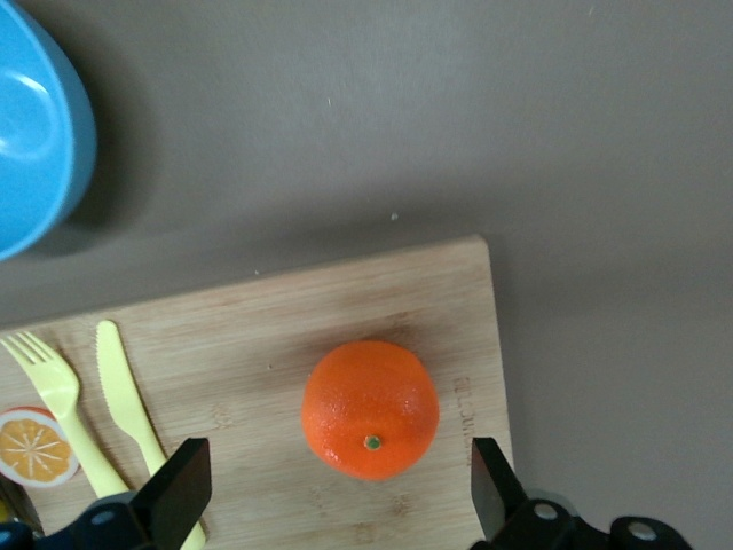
the orange/the yellow fork farther from lens: The yellow fork.
the orange width estimate: 7.3 cm.
